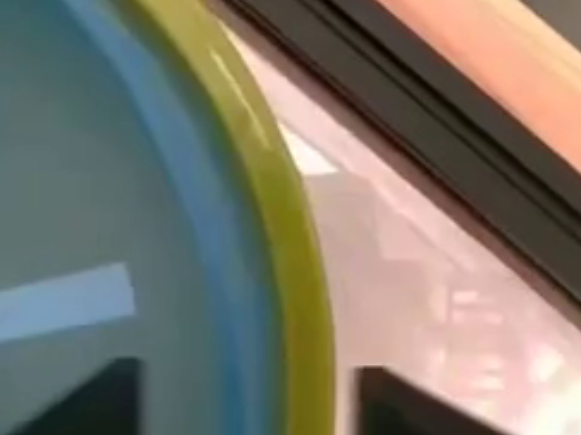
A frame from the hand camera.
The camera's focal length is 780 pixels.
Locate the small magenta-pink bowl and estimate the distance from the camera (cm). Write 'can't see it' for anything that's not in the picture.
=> can't see it
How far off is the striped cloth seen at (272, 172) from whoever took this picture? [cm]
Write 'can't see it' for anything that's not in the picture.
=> can't see it
Give a pixel on an olive-green bowl, and its distance along the optical axis in cm. Write 'can't see it' for anything that's not in the picture.
=> (297, 342), 11.6 cm
